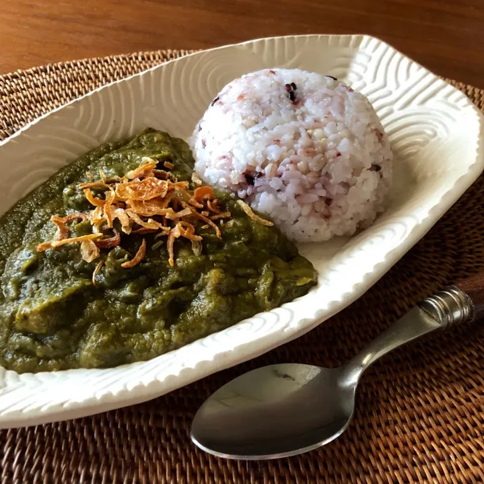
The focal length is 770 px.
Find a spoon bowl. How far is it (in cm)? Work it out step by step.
Pixel: (274, 412)
Edges: (191, 432), (354, 393)
Apparent size = sqrt((354 - 191)^2 + (432 - 393)^2) = 168 px
Actual size ≈ 6.5 cm
Distance from the camera = focal length * actual size / apparent size = 770 * 6.5 / 168 = 29.8 cm
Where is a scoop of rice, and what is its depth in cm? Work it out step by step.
Pixel: (297, 151)
Edges: (208, 109), (386, 194)
Apparent size = sqrt((386 - 208)^2 + (194 - 109)^2) = 197 px
Actual size ≈ 9.0 cm
Distance from the camera = focal length * actual size / apparent size = 770 * 9.0 / 197 = 35.2 cm
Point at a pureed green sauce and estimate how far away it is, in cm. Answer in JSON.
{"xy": [120, 299], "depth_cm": 31.5}
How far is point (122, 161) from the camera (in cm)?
36.9
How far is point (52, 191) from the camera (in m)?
0.363
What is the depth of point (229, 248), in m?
0.326
